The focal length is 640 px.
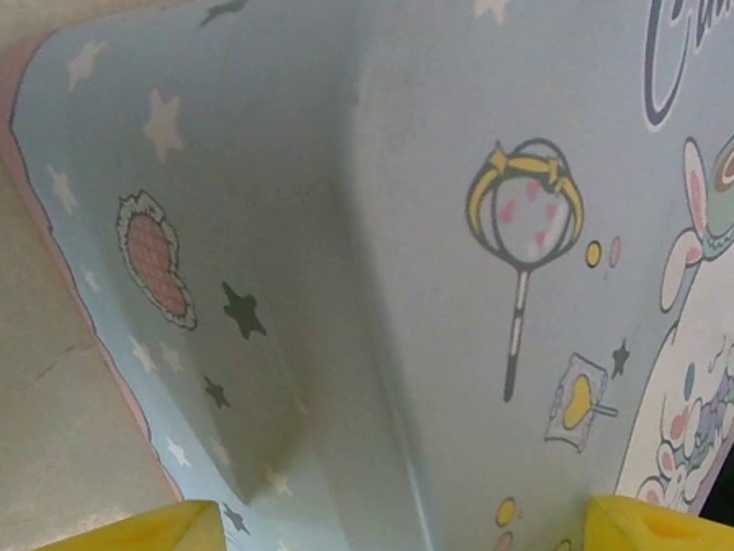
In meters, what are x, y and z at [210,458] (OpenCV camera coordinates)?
(-0.022, 0.026, 0.092)

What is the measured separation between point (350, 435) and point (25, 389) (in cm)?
6.6

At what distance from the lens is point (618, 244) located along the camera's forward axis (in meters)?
0.076

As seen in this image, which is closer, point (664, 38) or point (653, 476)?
point (664, 38)

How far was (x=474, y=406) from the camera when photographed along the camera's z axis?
6.1 cm

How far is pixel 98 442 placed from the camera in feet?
0.368

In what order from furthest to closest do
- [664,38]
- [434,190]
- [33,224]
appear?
[33,224], [664,38], [434,190]

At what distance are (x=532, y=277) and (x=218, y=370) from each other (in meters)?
0.037

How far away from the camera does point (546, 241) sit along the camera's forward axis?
0.208 feet

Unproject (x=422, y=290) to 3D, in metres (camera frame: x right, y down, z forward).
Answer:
(0.005, 0.001, 0.053)

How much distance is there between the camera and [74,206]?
0.081 m

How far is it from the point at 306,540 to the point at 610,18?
0.230ft

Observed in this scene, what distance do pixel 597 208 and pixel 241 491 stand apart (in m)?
0.060

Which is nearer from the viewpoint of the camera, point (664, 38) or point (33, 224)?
point (664, 38)

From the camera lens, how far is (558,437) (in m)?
0.075

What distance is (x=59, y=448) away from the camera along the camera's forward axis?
10.7cm

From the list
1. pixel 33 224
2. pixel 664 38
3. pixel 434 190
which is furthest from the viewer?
pixel 33 224

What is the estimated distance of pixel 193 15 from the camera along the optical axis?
2.44 inches

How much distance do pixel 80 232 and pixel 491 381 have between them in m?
0.056

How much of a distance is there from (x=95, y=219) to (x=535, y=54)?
54 millimetres

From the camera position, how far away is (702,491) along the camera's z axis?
5.36 inches

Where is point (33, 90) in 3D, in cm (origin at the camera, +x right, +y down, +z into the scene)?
(-4.1, -2.3, 8.1)
